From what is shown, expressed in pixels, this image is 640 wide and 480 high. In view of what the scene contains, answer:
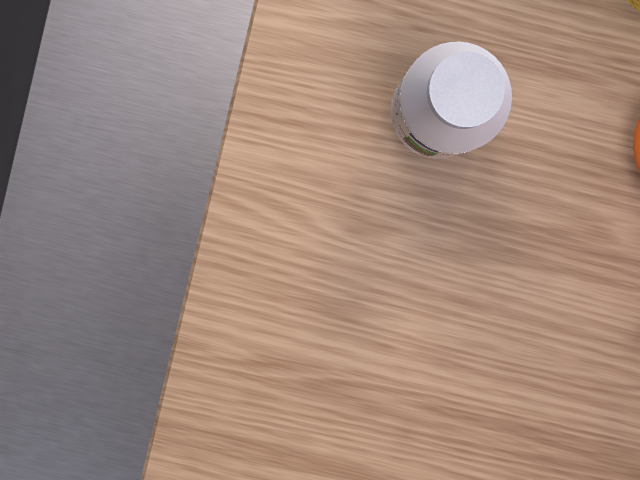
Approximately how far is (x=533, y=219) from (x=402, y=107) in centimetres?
11.8

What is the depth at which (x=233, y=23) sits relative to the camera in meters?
1.204

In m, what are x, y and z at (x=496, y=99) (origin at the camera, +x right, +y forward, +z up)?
(0.070, 0.488, 0.056)

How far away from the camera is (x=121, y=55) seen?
1.205m

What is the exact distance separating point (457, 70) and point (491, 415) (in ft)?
0.659

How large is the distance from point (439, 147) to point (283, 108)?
11.1 cm

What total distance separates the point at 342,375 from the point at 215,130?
24.88 inches

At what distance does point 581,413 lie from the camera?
24.09 inches

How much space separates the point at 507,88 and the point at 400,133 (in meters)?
0.079

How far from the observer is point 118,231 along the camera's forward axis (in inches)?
47.67

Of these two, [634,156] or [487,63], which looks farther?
[634,156]

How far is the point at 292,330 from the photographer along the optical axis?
61.0 cm

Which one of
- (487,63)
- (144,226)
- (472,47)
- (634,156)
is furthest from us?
(144,226)

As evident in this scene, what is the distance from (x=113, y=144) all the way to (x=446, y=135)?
74.3 cm

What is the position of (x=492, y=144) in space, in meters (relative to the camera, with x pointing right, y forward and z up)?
(0.085, 0.607, 0.047)

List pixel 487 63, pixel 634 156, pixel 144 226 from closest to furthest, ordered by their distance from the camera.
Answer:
pixel 487 63 < pixel 634 156 < pixel 144 226

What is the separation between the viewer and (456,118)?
1.602 feet

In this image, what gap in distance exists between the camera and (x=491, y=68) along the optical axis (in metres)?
0.488

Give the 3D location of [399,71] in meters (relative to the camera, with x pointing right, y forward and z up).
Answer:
(0.039, 0.606, 0.083)

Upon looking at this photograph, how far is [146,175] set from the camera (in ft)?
3.967

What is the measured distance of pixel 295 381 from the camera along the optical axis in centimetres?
61.1

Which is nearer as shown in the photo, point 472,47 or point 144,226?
point 472,47
